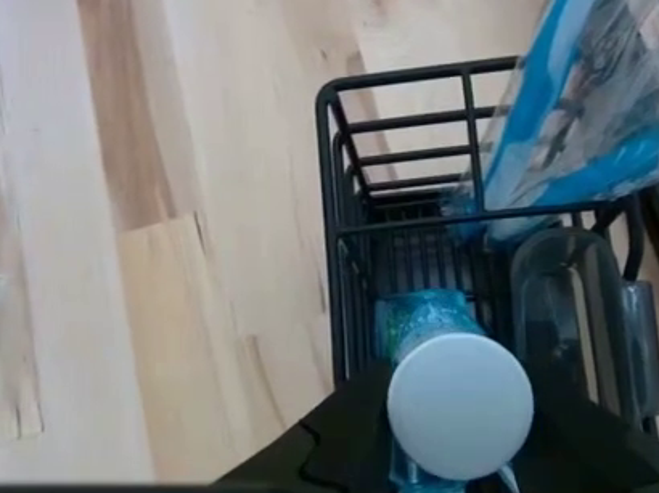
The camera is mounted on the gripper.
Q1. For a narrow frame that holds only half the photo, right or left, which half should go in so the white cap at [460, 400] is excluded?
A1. Left.

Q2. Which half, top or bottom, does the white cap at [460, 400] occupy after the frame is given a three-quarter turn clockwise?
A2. Top.

